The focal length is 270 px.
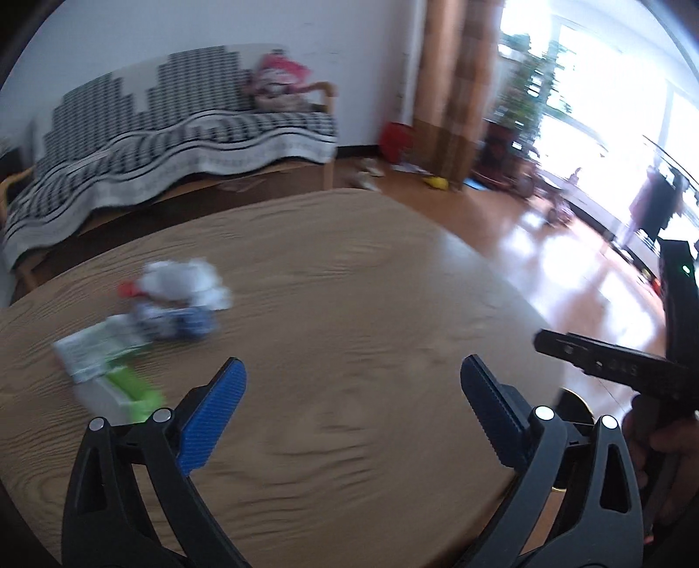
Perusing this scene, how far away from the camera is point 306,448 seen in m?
0.181

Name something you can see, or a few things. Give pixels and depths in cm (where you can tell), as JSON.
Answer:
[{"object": "blue-white wrapper", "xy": [175, 323], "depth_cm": 21.6}, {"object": "black-and-white striped cover", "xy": [153, 144], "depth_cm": 71.7}, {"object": "round wooden table", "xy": [371, 306], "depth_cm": 30.2}, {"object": "crumpled white paper", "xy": [184, 280], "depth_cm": 25.9}, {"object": "green-white packet", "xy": [109, 363]}]

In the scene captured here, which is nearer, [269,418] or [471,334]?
[269,418]

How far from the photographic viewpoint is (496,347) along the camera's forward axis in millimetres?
273

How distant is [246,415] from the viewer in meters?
0.194

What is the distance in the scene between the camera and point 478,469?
6.75 inches

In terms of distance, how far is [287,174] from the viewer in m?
1.702

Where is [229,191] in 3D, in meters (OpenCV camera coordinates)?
(-0.744, -0.566, 1.461)

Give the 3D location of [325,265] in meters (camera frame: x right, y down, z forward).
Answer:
(-0.032, -0.024, 0.345)

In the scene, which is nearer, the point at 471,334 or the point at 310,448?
the point at 310,448

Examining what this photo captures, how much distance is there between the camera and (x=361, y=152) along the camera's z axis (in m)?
2.123

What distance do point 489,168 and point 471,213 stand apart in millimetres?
888

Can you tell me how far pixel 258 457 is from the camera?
0.553 feet

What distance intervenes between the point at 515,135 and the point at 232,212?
2425 mm

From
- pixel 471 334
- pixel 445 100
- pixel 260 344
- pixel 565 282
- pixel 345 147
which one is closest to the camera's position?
pixel 260 344

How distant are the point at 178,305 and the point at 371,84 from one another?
2.224m

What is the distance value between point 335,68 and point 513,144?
168.9 centimetres

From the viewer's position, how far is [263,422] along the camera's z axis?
192 mm
